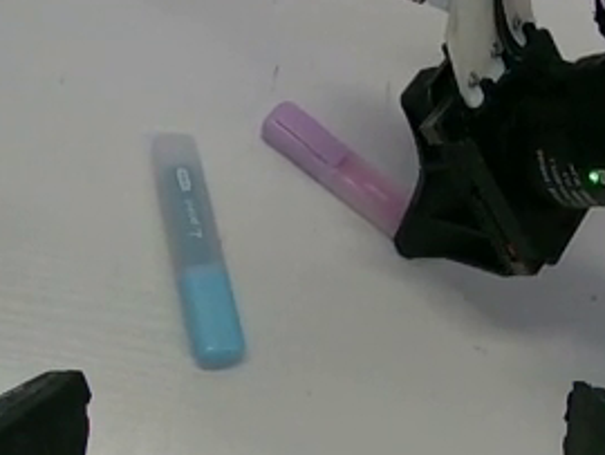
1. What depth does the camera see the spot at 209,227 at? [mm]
about 431 millimetres
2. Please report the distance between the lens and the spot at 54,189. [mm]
about 433 millimetres
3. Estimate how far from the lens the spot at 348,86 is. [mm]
about 494 millimetres
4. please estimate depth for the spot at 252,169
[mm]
about 460 millimetres
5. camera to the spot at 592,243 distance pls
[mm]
about 488 millimetres
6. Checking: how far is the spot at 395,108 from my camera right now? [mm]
about 494 millimetres
